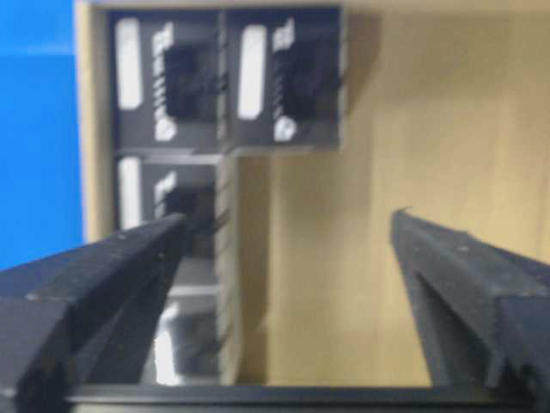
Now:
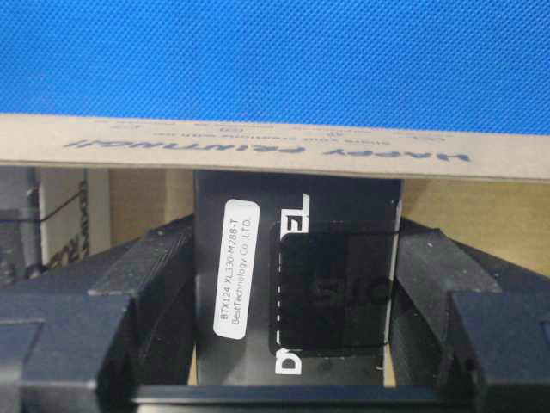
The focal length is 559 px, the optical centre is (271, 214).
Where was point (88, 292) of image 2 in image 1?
on the gripper
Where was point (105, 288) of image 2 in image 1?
on the gripper
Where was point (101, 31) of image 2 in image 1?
out of view
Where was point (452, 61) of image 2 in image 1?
out of view
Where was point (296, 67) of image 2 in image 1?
out of view
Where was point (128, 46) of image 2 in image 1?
out of view
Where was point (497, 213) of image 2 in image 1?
[495, 73]
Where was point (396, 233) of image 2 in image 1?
on the gripper
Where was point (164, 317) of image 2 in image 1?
on the gripper
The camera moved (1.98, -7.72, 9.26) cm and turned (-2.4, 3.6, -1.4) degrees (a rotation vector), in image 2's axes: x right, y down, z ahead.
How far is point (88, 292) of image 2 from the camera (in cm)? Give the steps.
In image 1: it moves with the camera, so can't triangulate
Depth ≈ 9.2 cm
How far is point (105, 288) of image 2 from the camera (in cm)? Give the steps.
In image 1: it moves with the camera, so can't triangulate
Depth ≈ 9.4 cm
